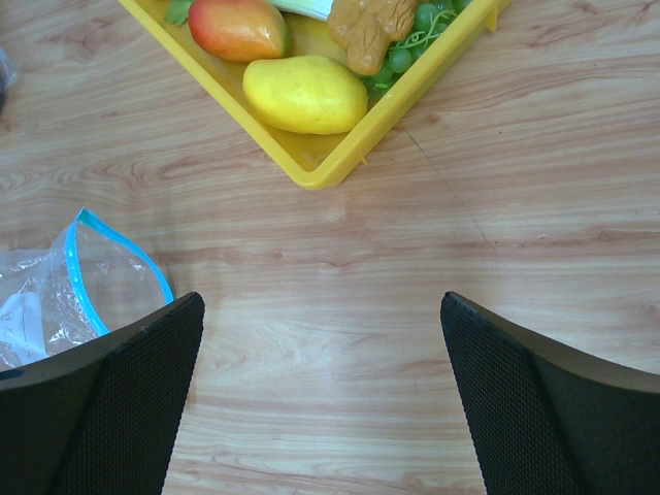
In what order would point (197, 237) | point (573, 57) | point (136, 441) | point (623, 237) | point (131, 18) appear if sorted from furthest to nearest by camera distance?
point (131, 18) → point (197, 237) → point (573, 57) → point (623, 237) → point (136, 441)

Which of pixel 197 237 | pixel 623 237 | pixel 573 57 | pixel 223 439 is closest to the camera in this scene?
pixel 623 237

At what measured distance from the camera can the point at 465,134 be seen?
329 mm

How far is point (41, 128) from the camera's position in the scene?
0.504 meters

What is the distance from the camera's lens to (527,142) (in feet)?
1.025

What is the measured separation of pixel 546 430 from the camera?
79mm

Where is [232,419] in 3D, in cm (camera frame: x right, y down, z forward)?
(-8.6, 16.0, 36.7)

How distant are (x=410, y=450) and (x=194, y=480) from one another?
0.686ft

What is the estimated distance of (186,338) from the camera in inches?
5.06

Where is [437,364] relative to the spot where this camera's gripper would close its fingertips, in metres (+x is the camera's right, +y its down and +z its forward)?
(0.090, 0.073, 0.165)

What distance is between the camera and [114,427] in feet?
0.281

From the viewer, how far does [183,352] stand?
125 millimetres

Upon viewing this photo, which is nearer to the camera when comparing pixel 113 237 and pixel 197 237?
pixel 113 237

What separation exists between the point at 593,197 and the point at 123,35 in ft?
1.728

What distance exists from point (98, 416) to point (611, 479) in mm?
94

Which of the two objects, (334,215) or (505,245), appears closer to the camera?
(505,245)

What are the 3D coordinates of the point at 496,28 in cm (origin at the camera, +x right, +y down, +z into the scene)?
(14.3, -18.2, 33.0)

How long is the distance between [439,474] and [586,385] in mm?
286

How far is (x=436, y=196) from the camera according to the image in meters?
0.330

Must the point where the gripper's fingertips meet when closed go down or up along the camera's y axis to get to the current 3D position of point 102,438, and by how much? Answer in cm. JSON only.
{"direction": "down", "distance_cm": 1.9}

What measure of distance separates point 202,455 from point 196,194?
25.4 cm

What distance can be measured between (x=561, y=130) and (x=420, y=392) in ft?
0.762

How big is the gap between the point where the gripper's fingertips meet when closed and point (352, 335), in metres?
0.200

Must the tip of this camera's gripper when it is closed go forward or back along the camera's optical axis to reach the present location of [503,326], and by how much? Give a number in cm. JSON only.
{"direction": "back", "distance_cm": 4.4}

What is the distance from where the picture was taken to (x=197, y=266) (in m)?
0.400

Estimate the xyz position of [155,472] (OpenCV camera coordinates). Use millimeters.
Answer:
(-46, 61, 106)
